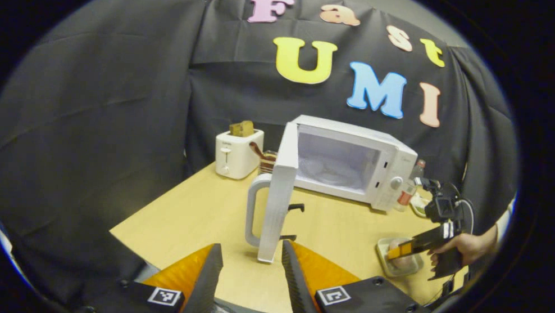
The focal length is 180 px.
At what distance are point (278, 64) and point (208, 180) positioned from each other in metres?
0.763

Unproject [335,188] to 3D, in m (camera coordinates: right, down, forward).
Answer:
(0.208, 0.124, 0.601)

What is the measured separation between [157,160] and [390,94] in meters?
1.371

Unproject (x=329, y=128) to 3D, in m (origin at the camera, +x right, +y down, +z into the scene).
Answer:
(0.164, -0.100, 0.541)

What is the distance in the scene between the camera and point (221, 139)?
61.7 centimetres

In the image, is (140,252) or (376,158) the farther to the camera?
(376,158)

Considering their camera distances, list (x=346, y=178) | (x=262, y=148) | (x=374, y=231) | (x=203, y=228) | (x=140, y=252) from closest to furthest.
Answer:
(x=140, y=252)
(x=203, y=228)
(x=374, y=231)
(x=346, y=178)
(x=262, y=148)

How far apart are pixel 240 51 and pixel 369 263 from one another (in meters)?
1.182

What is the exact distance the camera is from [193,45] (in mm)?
798

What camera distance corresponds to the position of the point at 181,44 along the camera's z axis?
2.342 feet

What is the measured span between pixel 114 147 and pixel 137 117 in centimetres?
19.1

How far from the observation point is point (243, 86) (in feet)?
2.996

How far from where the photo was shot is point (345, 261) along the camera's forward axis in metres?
0.352

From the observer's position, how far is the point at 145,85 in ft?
2.004

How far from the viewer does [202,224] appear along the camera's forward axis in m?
0.410

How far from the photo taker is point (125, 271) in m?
0.511

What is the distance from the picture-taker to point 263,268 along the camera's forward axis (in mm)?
316

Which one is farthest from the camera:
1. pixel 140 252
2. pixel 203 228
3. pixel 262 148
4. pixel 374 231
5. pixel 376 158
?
pixel 262 148

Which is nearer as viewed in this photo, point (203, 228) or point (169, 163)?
point (203, 228)

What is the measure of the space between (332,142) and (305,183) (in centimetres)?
24.9

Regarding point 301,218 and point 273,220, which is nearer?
point 273,220

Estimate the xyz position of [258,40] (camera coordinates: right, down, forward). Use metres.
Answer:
(-0.073, -0.753, 0.816)

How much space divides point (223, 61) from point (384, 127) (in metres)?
1.017
